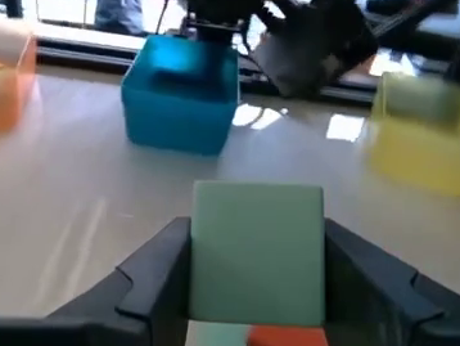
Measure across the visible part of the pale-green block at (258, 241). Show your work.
Actual size ≈ 2.8 cm
Edge pixels: (256, 323), (260, 183)
Apparent size = √((260 − 256)² + (323 − 183)²) = 140 px
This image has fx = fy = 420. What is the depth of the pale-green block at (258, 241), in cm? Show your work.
Distance from the camera = focal length × actual size ÷ apparent size = 420 × 2.8 ÷ 140 = 8.4 cm
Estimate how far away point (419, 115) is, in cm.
56.8
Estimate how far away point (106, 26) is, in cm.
267.5
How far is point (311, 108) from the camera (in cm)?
58.9
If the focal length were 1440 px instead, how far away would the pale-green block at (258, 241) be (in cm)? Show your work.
Distance from the camera = focal length × actual size ÷ apparent size = 1440 × 2.8 ÷ 140 = 28.8 cm
